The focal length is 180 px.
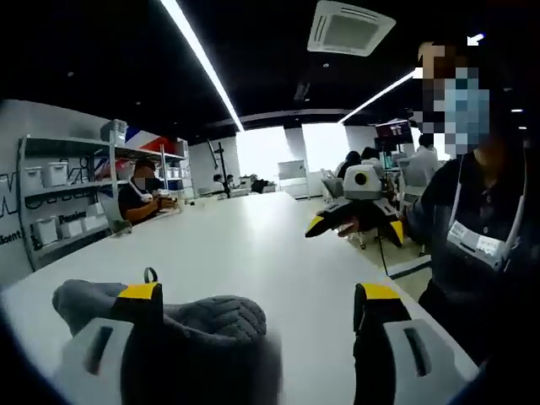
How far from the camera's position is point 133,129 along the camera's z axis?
10.936 feet

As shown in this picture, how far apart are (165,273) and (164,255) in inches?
5.79

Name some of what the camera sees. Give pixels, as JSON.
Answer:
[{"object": "towel", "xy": [169, 317]}, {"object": "shelves", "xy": [63, 191]}]

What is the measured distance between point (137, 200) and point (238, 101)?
4219 millimetres

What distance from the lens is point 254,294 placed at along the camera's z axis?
0.900 feet

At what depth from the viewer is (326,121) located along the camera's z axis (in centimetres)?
582.8

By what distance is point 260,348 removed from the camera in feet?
0.512

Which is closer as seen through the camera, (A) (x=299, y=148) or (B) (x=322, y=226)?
(B) (x=322, y=226)

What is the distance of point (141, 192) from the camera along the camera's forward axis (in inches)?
51.13

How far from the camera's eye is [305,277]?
0.305m

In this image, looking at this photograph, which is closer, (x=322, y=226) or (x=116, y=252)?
(x=322, y=226)

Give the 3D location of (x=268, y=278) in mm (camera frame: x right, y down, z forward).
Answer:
(6, 138, 320)

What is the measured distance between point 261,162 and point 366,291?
6.464 metres

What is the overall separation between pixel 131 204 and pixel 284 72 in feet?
12.374

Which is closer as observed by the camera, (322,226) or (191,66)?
(322,226)

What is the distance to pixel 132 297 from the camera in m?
0.069

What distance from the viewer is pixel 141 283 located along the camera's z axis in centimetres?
31.0

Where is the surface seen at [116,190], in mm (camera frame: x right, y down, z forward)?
(-2253, -229, 1994)
